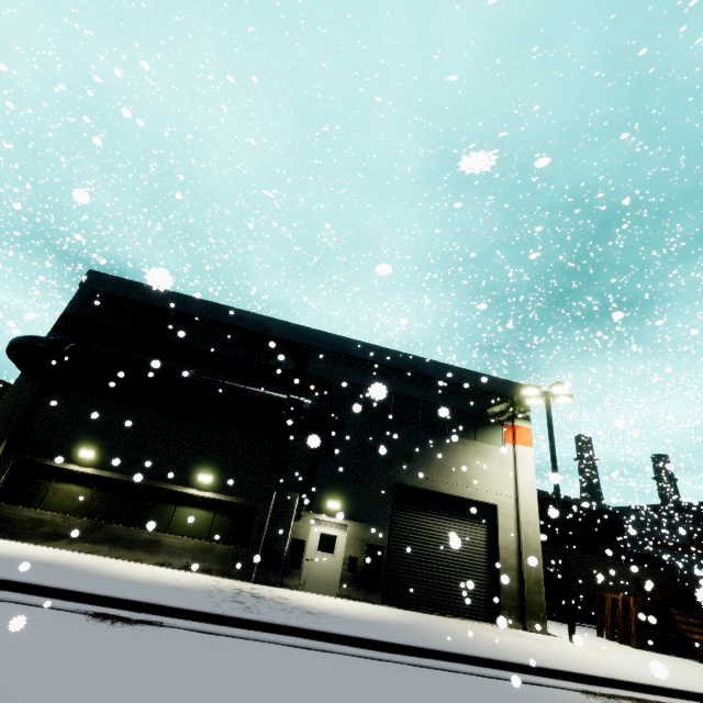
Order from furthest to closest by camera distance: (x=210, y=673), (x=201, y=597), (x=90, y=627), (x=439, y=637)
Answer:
1. (x=439, y=637)
2. (x=201, y=597)
3. (x=90, y=627)
4. (x=210, y=673)

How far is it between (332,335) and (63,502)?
12533 mm

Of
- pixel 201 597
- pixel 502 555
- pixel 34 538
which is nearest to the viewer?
pixel 201 597

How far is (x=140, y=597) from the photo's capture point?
7.27 meters

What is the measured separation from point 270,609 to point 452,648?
4.35 m

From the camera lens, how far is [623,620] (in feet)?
50.3

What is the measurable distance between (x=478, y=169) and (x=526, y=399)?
19.7 m

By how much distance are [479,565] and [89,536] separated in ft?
50.2

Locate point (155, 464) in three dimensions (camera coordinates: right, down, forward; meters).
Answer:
(-7.75, 4.45, 13.90)

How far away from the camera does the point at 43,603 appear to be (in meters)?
6.49

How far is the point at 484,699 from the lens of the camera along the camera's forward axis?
620 cm

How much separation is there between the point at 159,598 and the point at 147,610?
0.60 m

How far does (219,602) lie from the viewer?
8320 mm

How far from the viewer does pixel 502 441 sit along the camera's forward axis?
17812 millimetres

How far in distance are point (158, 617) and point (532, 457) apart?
54.2 ft

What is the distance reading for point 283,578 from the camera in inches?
519

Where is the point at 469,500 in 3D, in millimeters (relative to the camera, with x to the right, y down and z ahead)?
(5417, 6828, 16125)

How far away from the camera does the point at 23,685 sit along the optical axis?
388cm

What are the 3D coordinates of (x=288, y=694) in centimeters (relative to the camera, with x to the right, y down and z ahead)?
(-88, 478, 490)

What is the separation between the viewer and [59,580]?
7.47m

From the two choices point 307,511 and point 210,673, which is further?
point 307,511

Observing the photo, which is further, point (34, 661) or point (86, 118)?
point (86, 118)

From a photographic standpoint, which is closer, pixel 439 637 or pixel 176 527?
pixel 439 637
